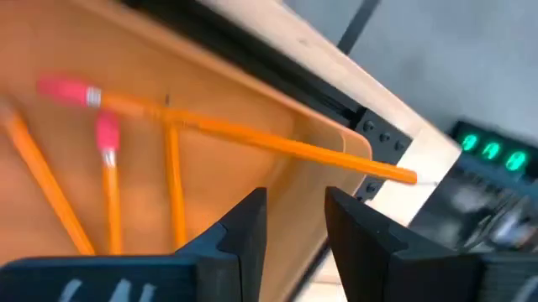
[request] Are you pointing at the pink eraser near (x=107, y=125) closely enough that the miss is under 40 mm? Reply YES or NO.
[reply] NO.
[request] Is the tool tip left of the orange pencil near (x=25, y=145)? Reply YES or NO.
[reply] NO.
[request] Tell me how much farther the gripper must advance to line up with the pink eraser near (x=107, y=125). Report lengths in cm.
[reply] 4.1 cm.
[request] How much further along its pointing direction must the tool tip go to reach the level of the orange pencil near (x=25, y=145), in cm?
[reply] 3.1 cm.
